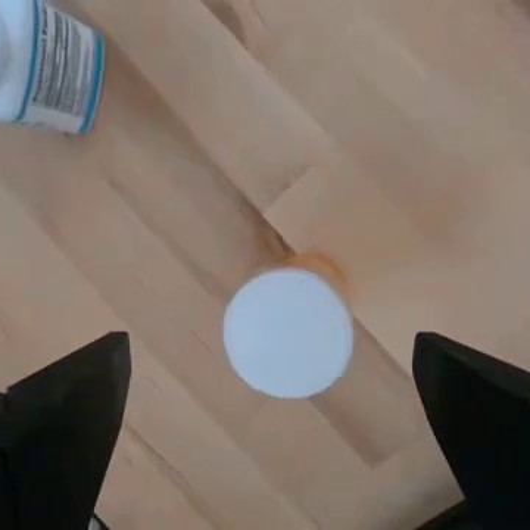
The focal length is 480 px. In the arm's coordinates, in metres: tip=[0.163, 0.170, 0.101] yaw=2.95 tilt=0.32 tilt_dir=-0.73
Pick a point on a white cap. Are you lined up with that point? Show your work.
White cap: pixel (286, 321)
Spot straight below the gripper: (307, 293)
Error right in the image ~ -0.006 m
Error up in the image ~ -0.010 m
Image right, in the arm's axes = (cos(yaw), sin(yaw)) = (cos(2.95), sin(2.95)) = (-0.982, 0.190)
Image up, in the arm's axes = (-sin(yaw), cos(yaw)) = (-0.190, -0.982)
Move = error right * image right + error up * image up = -0.006 * (-0.982, 0.190) + (-0.010) * (-0.190, -0.982) = (0.008, 0.009) m
Target = tip + move = (0.163, 0.170) + (0.008, 0.009) = (0.171, 0.179) m
Distance to move = sqrt(0.008**2 + 0.009**2) = 0.012 m
Lined up (within 0.02 m)? 0.012 < 0.02, so yes
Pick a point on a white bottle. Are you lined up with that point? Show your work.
White bottle: pixel (2, 56)
Spot straight below the gripper: (307, 293)
Error right in the image ~ -0.108 m
Error up in the image ~ 0.078 m
Image right, in the arm's axes = (cos(yaw), sin(yaw)) = (cos(2.95), sin(2.95)) = (-0.982, 0.190)
Image up, in the arm's axes = (-sin(yaw), cos(yaw)) = (-0.190, -0.982)
Move = error right * image right + error up * image up = -0.108 * (-0.982, 0.190) + 0.078 * (-0.190, -0.982) = (0.091, -0.097) m
Target = tip + move = (0.163, 0.170) + (0.091, -0.097) = (0.254, 0.073) m
Distance to move = sqrt(0.091**2 + (-0.097)**2) = 0.133 m
Lined up (within 0.02 m)? 0.133 >= 0.02, so no
